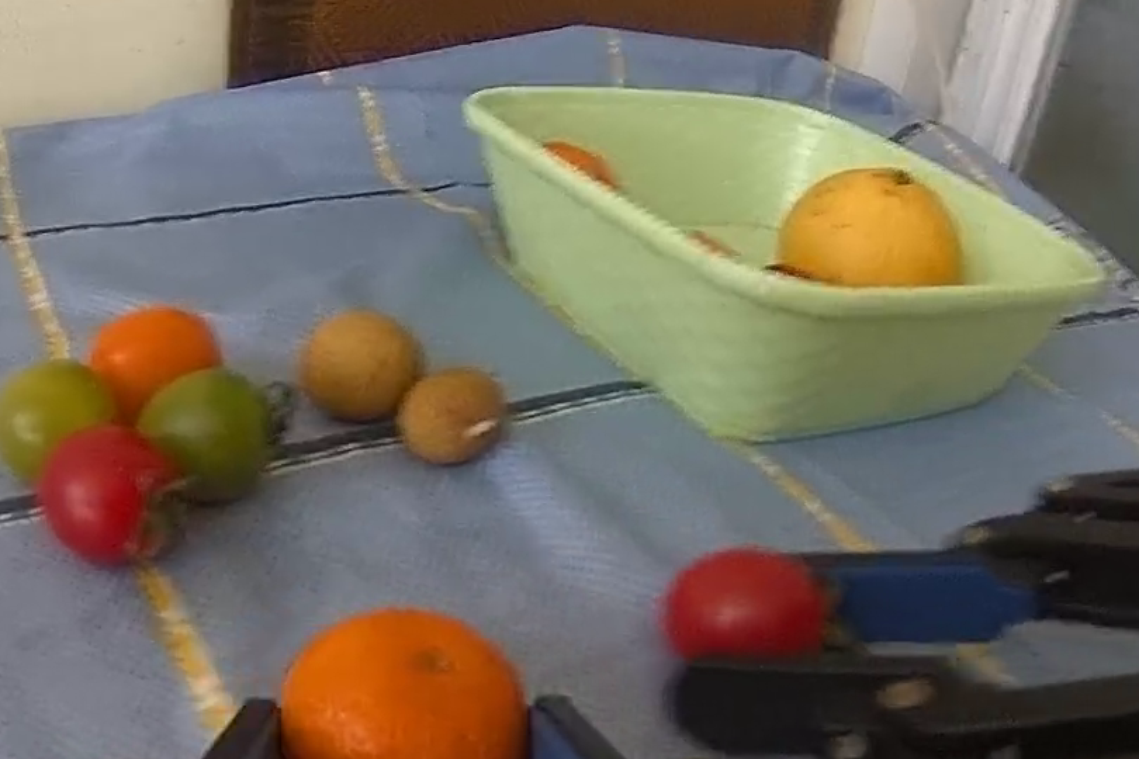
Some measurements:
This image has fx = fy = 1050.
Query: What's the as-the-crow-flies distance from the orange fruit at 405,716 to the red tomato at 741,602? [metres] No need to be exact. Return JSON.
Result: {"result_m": 0.08}
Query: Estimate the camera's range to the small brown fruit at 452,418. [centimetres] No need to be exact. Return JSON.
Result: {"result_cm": 24}
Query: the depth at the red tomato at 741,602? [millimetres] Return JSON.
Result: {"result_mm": 183}
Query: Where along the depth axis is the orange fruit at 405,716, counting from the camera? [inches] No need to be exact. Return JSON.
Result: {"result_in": 5}
